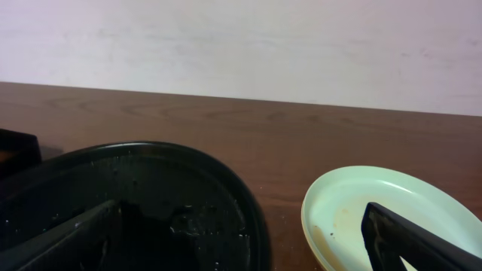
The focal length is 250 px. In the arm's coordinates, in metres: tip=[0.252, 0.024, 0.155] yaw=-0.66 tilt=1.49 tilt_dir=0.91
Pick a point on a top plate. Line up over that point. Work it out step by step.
Top plate: pixel (350, 187)
Going straight down, the gripper lands: below the image
Gap right in the image ≈ 0.149 m
Gap up in the image ≈ 0.188 m
Image right, in the arm's axes = (cos(yaw), sin(yaw)) = (cos(-0.66), sin(-0.66)) = (0.790, -0.613)
Image up, in the arm's axes = (-sin(yaw), cos(yaw)) = (0.613, 0.790)
Move = gap right × image right + gap up × image up = 0.149 × (0.790, -0.613) + 0.188 × (0.613, 0.790) = (0.233, 0.057) m
New position = tip + move = (0.252, 0.024) + (0.233, 0.057) = (0.485, 0.081) m
Distance to move = √(0.233² + 0.057²) = 0.240 m
Lined up already (within 0.02 m)? 0.240 ≥ 0.02, so no
